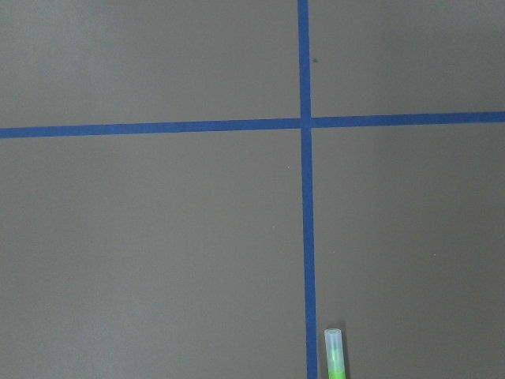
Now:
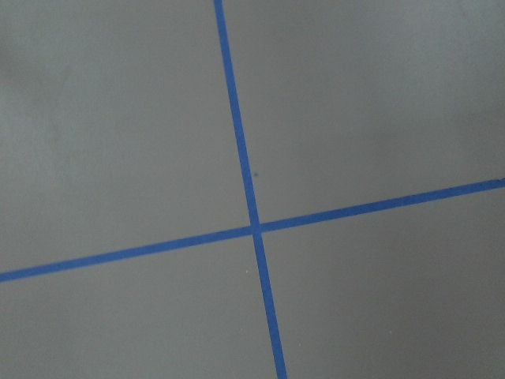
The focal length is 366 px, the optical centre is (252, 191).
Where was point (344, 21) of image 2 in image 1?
out of view
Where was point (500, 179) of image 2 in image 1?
out of view
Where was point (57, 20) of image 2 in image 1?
out of view
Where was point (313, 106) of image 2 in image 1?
out of view
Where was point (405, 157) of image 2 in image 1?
out of view
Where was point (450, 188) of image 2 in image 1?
out of view
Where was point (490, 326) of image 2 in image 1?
out of view
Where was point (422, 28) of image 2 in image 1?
out of view
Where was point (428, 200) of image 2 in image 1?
out of view
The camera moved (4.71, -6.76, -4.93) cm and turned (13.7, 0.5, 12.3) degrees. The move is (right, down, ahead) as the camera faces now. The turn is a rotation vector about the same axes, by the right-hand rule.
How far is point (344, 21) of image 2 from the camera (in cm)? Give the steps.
Same point in image 1: out of view, so can't triangulate
Depth ≈ 46.9 cm
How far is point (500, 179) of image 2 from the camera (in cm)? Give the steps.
Same point in image 1: out of view, so can't triangulate
Depth ≈ 41.3 cm
